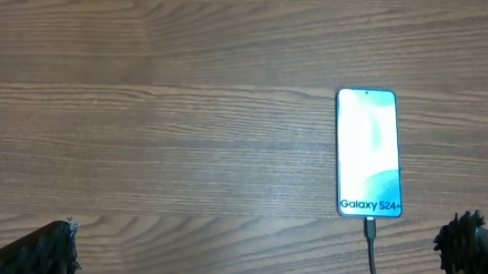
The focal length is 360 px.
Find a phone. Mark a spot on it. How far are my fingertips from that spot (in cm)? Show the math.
Where the fingertips would meet: pixel (245, 242), depth: about 9.5 cm
Phone: pixel (367, 121), depth: about 45.6 cm
Ahead = object depth - fingertip depth = 45.6 - 9.5 = 36.1 cm
Right of the fingertips: about 15.0 cm
Down from the fingertips: about -2.6 cm
Distance = sqrt(ahead^2 + right^2 + down^2) = sqrt(36.1^2 + 15.0^2 + (-2.6)^2) = 39.2 cm
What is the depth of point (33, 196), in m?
0.423
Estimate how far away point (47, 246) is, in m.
0.082
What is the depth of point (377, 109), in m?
0.460
